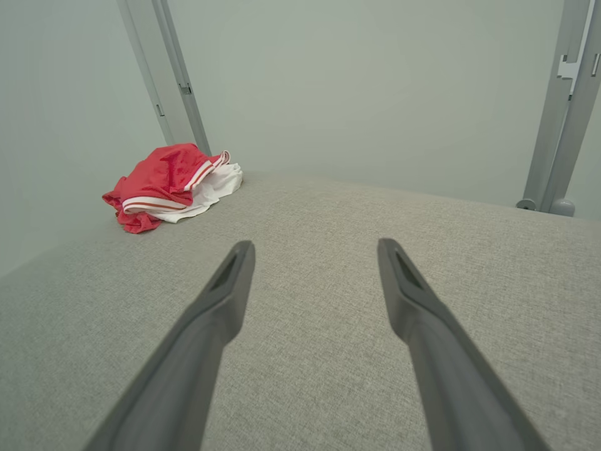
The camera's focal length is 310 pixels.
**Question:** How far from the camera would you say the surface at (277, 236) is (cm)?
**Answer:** approximately 36.6 cm

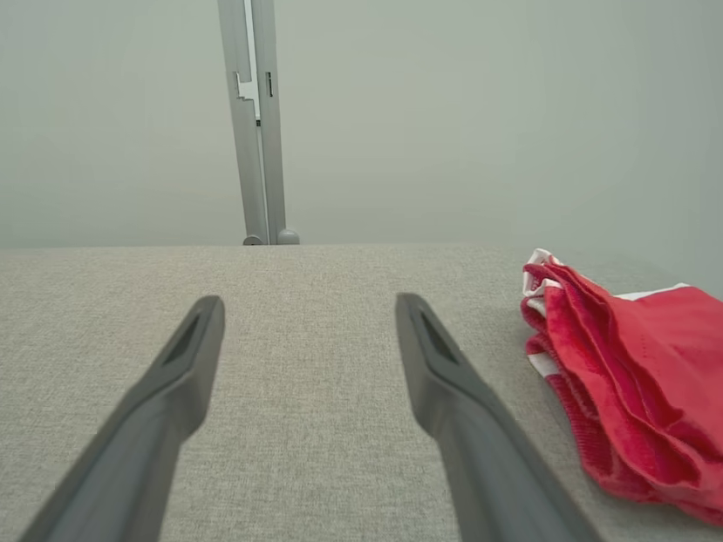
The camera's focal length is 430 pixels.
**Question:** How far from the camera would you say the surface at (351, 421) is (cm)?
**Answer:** approximately 23.6 cm

